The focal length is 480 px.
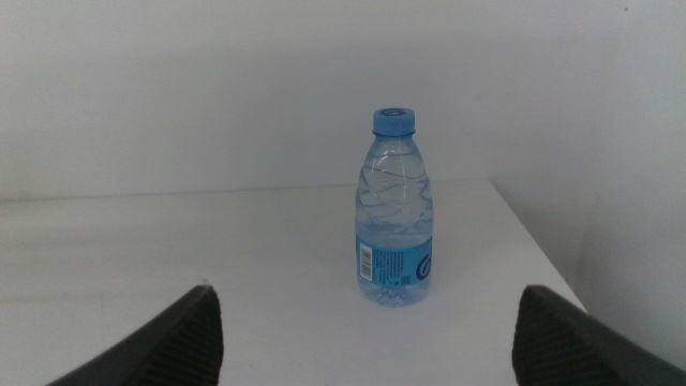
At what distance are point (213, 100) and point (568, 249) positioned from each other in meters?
0.540

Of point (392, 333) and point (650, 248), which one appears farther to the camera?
point (650, 248)

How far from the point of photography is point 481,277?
0.465 metres

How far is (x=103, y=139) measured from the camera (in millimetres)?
620

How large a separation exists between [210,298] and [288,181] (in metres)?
0.552

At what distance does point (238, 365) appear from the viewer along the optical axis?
0.372 m

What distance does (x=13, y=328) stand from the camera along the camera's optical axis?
407 millimetres

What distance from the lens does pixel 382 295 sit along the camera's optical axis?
1.385 ft

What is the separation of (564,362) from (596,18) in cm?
58.9

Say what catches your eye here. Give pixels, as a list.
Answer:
- small clear blue-capped water bottle [393, 209]

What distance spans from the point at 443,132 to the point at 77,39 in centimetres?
45.2

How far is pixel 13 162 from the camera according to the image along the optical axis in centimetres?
63.0

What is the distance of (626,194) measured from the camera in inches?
22.66

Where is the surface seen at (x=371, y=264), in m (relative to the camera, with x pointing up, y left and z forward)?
(-0.061, -0.024, 0.411)

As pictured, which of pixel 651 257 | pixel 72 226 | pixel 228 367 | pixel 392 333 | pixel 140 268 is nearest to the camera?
pixel 228 367

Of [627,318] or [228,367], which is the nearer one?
[228,367]

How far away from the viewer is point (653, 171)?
521mm

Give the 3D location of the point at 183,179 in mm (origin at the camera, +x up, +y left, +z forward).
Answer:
(18, 213, 650)
